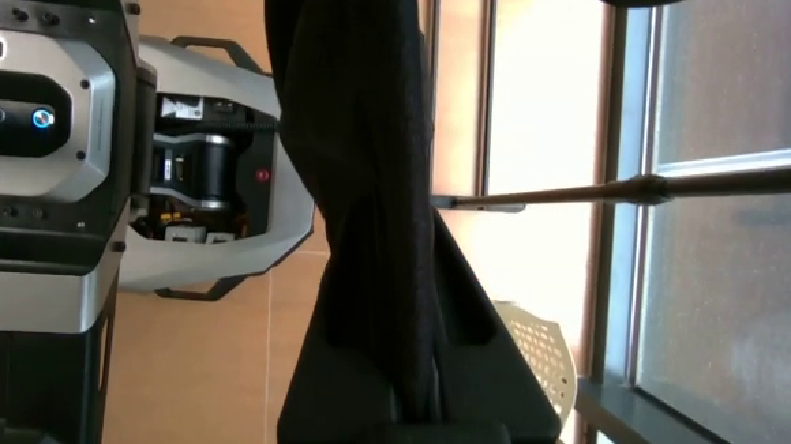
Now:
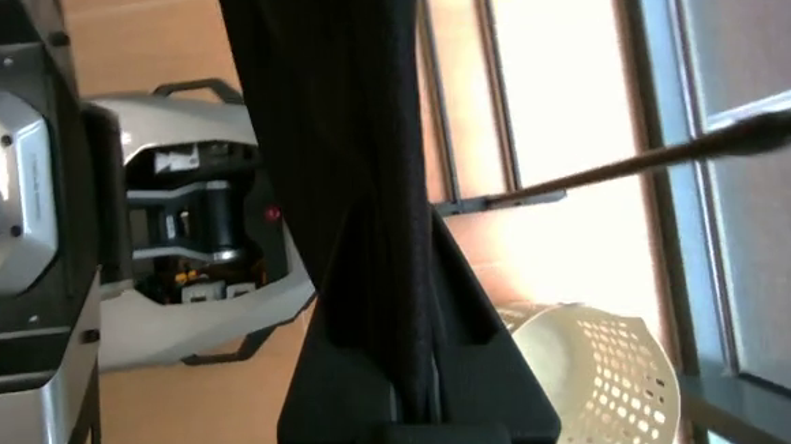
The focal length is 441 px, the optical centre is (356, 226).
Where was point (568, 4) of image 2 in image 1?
[562, 38]
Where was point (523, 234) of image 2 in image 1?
[480, 236]
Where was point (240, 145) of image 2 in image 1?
[244, 107]
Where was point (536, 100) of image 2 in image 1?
[516, 118]
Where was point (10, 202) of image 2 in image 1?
[80, 132]
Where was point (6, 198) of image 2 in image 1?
[77, 128]
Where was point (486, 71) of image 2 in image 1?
[477, 83]
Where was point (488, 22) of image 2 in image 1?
[489, 39]
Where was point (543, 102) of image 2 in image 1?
[522, 122]
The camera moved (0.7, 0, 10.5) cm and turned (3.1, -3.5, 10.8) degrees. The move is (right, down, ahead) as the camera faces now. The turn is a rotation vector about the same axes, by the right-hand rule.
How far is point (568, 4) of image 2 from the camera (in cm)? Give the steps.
Match in image 1: (562, 38)
Lens distortion: small
Without the rotation = (562, 38) rotated by (-3.1, 3.5, -10.8) degrees = (553, 23)
Parallax in y = 23 − 4 = 19 px
Pixels from centre = 23 − 226 = -203 px
Depth = (focal length × move down − pixels from centre × move ahead) / parallax = (441 × 0 − (-203) × 10.5) / 19 = (0 − (-2131.5)) / 19 = 2131.5 / 19 = 112.2 cm
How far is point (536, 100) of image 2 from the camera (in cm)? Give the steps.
Match in image 1: (516, 118)
Lens distortion: small
Without the rotation = (516, 118) rotated by (-3.1, 3.5, -10.8) degrees = (523, 110)
Parallax in x = 523 − 536 = -13 px
Pixels from centre = 523 − 356 = 167 px
Depth = (focal length × move right − pixels from centre × move ahead) / parallax = (441 × 0.7 − 167 × 10.5) / (-13) = (308.7 − 1753.5) / (-13) = -1444.8 / (-13) = 111.1 cm
